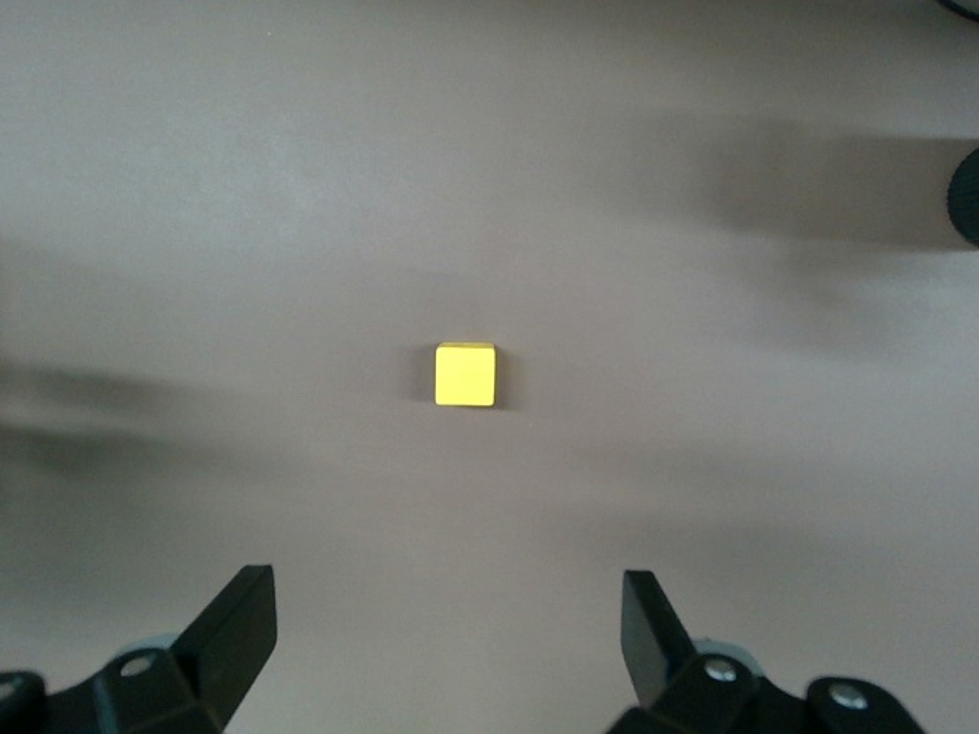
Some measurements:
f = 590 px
is the yellow block thinner than 9.8 cm across
Yes.
How far is the yellow block from me, looking through this camera? No need to be exact.
Around 50 cm.
